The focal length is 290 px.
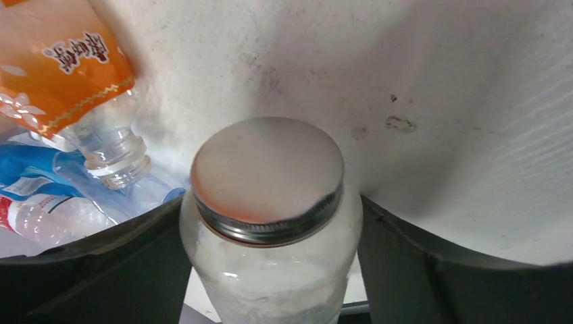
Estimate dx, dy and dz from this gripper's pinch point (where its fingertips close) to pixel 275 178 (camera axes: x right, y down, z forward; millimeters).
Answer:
(2, -13, -57)

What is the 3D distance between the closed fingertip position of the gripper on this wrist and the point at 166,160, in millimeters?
85

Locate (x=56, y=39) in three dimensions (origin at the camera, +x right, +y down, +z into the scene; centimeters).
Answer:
(-8.8, -4.8, 11.1)

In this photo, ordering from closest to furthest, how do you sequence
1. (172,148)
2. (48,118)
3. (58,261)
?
(58,261) < (48,118) < (172,148)

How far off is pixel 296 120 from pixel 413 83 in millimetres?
45

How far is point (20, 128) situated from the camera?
0.577 ft

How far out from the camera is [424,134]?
113 mm

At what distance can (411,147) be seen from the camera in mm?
119

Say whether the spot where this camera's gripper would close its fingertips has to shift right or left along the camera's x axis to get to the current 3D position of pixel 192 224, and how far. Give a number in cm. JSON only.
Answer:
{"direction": "left", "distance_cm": 2.6}

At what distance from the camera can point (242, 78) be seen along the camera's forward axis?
12.6 cm

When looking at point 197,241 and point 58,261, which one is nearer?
point 58,261

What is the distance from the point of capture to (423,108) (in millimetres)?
106

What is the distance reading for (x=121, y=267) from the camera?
76mm

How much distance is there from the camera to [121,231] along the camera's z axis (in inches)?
3.55

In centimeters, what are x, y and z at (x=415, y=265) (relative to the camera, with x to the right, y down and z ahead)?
(3.3, 2.6, 7.5)

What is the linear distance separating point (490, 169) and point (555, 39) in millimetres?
49

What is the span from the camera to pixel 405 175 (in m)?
0.130

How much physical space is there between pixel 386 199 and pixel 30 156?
0.690ft

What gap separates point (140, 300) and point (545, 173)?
0.145 meters

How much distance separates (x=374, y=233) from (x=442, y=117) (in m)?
0.049

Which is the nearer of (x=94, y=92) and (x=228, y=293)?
(x=228, y=293)

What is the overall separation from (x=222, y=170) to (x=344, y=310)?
0.196 metres

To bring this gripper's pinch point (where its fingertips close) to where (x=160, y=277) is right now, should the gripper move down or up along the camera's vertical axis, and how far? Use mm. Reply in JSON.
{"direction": "down", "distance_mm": 21}

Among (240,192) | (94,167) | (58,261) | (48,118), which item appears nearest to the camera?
(58,261)

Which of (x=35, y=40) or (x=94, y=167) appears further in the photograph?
(x=94, y=167)

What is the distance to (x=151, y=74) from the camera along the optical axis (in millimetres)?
143

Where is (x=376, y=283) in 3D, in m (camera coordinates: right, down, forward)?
(0.033, 0.043, 0.106)
